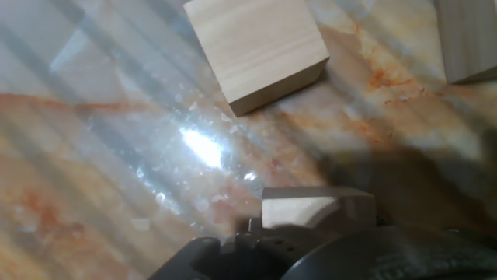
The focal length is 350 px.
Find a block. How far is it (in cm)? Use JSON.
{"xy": [259, 35], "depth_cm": 18.7}
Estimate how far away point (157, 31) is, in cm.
24.7
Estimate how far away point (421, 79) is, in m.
0.24
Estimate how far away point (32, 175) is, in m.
0.24
